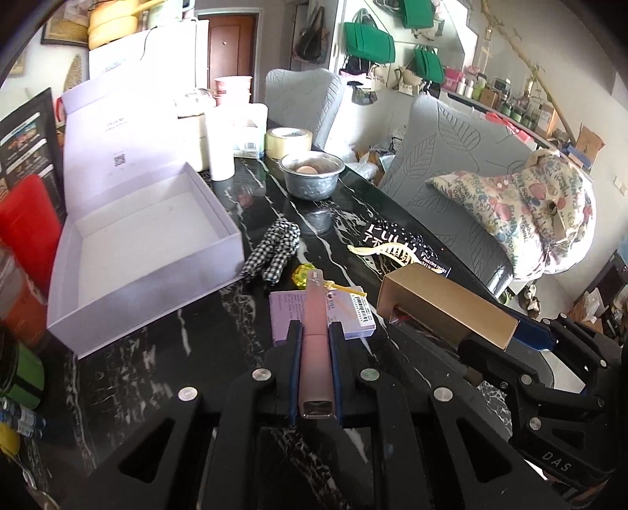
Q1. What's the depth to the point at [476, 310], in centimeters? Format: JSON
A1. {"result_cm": 12.8}

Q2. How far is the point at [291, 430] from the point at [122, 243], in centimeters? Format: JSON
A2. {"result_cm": 30.8}

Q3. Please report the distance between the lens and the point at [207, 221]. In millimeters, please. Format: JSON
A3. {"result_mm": 293}

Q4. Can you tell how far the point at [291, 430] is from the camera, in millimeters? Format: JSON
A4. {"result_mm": 151}

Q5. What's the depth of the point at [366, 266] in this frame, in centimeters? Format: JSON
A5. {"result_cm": 27.7}

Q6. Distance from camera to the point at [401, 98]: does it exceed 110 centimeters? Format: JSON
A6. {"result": true}

